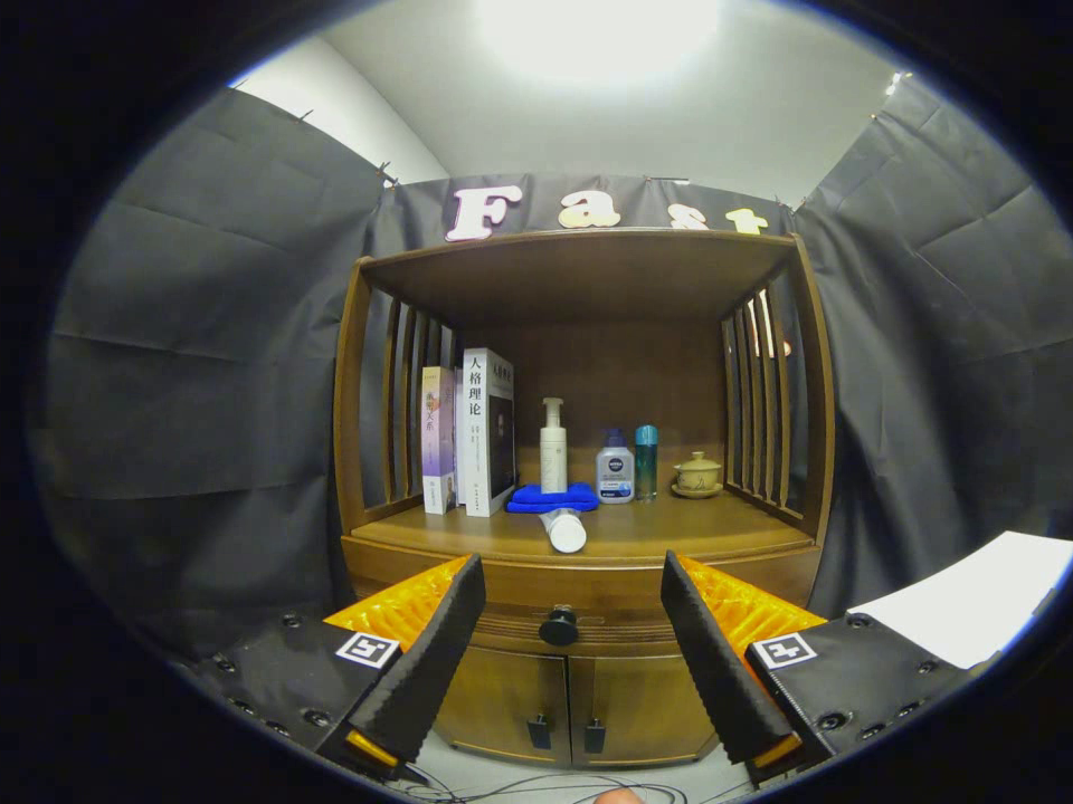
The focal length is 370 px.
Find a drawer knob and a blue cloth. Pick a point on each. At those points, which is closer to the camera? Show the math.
Drawer knob: pixel (560, 627), depth ~ 27.5 cm
Blue cloth: pixel (531, 500), depth ~ 52.2 cm
Depths: 27.5 < 52.2
Closer: drawer knob
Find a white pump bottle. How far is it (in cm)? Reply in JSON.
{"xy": [551, 437], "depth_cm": 58.8}
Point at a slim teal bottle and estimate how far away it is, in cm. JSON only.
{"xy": [645, 437], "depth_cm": 58.3}
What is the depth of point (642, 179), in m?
1.411
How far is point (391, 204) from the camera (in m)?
1.132
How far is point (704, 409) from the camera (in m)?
0.682
